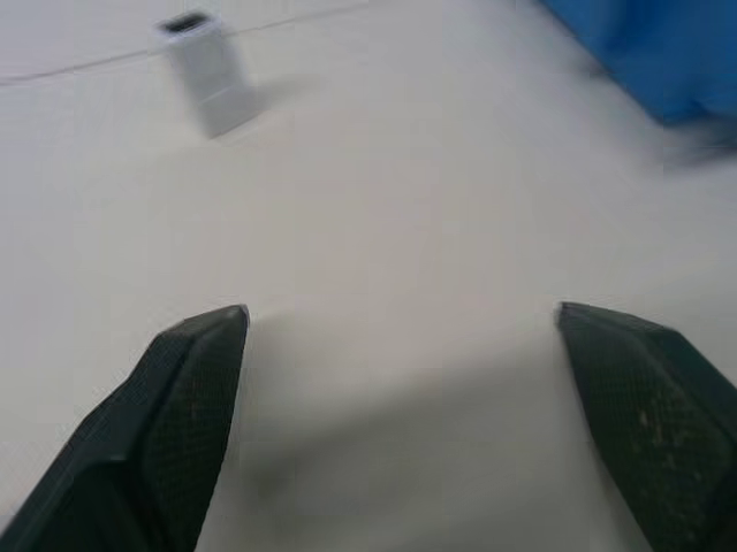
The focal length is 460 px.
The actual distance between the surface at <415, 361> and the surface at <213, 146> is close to 10.7 cm.
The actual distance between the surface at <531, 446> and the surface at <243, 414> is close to 5.9 cm.
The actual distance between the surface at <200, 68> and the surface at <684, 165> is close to 14.8 cm.
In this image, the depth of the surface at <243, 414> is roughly 9.7 cm.
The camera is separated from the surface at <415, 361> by 10.1 cm.
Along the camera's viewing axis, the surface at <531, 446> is 8.8 cm out.
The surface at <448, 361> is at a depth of 10.0 cm.
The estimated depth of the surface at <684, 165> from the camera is 12.7 cm.
